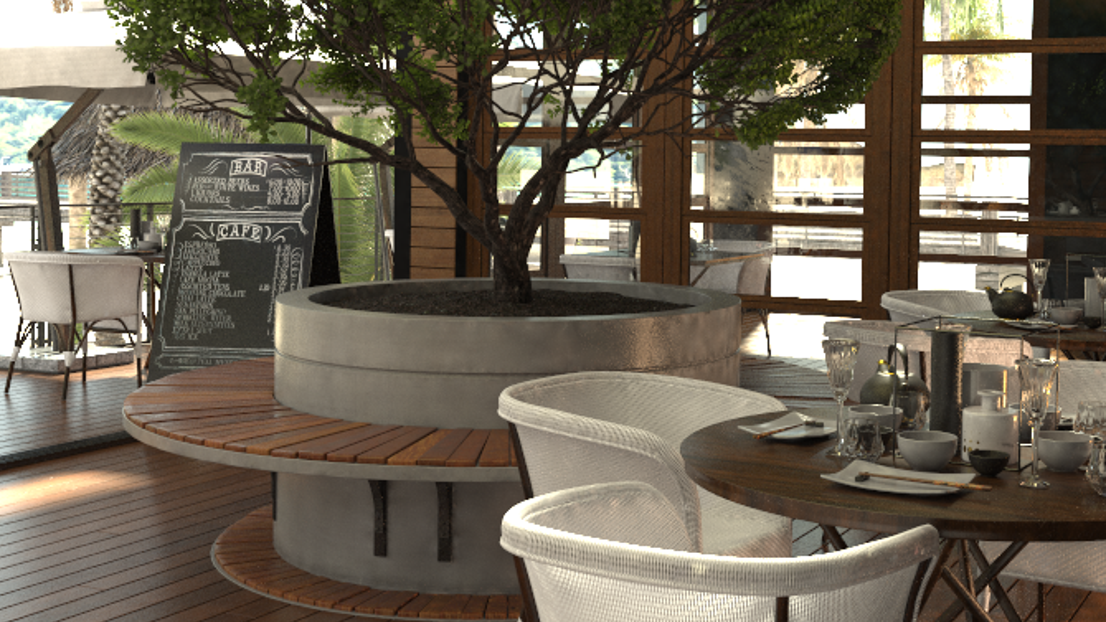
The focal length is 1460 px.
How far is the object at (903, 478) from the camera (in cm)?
264.6
